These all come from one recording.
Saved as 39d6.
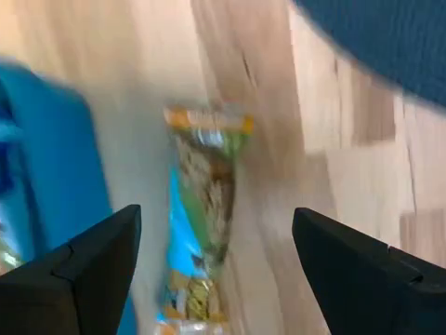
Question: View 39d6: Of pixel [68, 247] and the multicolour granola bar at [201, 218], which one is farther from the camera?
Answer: the multicolour granola bar at [201, 218]

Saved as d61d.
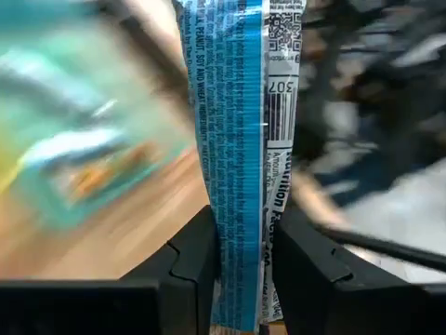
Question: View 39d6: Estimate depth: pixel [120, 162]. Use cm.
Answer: 16.2 cm

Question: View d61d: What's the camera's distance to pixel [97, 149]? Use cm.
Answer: 36.4 cm

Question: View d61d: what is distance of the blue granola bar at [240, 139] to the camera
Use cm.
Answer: 7.8 cm

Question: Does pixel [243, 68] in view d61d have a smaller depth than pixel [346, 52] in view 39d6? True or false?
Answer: true

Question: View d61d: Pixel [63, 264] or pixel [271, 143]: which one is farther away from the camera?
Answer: pixel [63, 264]

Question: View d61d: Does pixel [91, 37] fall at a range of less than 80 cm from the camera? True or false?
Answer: true

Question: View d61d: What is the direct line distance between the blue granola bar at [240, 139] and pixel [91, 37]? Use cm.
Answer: 43.8 cm

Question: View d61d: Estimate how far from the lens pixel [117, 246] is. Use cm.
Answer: 32.5 cm

